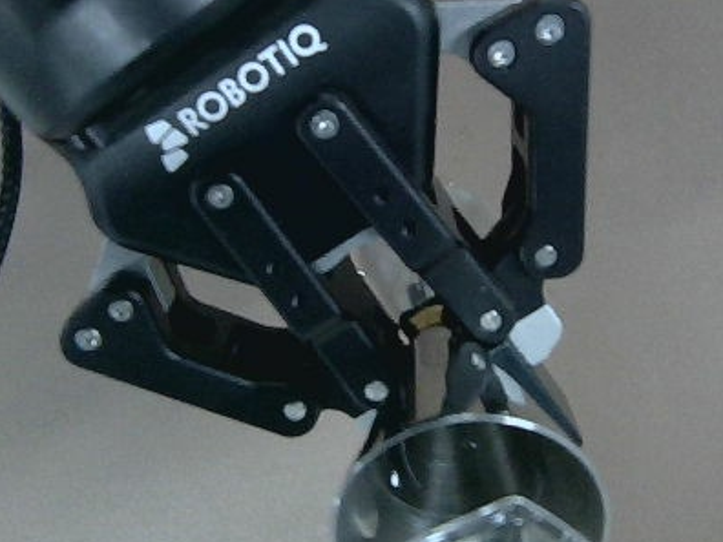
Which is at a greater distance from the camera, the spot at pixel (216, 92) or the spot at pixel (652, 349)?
My answer is the spot at pixel (652, 349).
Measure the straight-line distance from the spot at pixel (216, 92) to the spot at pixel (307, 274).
Estimated: 4.1 cm.
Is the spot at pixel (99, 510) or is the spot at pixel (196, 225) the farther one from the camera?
Looks like the spot at pixel (99, 510).
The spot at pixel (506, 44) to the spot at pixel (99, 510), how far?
Around 32.4 cm, point to point.
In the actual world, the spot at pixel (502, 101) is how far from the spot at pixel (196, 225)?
They're about 20.5 cm apart.
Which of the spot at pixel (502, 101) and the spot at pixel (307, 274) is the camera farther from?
The spot at pixel (502, 101) is deeper.
